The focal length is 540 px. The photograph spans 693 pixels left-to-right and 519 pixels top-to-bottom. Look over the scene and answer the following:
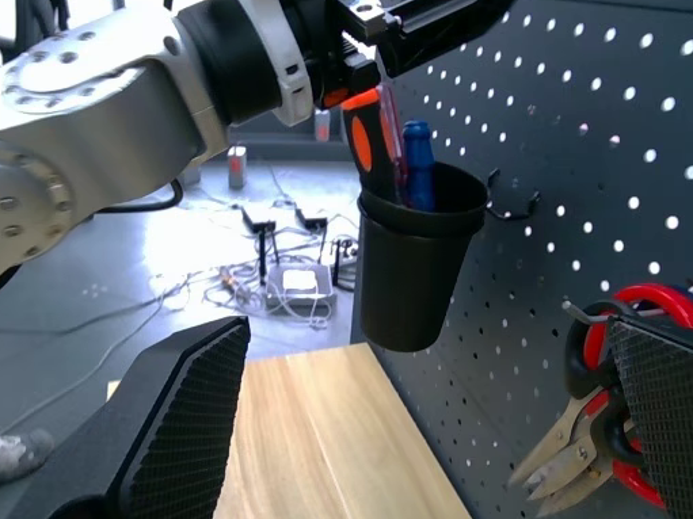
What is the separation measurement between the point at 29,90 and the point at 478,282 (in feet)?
0.954

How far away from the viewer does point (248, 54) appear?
19.8 cm

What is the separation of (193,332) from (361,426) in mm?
463

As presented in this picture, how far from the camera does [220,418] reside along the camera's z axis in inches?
3.40

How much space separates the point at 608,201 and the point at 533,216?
0.193 feet

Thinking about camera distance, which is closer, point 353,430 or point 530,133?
point 530,133

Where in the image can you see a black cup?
(410, 270)

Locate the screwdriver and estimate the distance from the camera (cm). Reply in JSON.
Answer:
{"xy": [391, 134], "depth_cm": 29.1}

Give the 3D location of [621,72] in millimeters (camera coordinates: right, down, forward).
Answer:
(127, -86, 243)

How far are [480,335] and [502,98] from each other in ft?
0.546

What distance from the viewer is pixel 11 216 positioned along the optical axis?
0.191 metres

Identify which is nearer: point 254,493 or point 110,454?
point 110,454

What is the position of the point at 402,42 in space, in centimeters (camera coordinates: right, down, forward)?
(2.2, -8.4, 21.0)

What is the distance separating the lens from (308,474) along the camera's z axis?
46.7 cm

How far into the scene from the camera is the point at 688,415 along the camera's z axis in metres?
0.077

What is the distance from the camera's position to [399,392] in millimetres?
568

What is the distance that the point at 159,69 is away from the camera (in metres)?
0.191

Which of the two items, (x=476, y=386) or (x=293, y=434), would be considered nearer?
(x=476, y=386)

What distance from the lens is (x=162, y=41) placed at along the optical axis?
19.1 cm
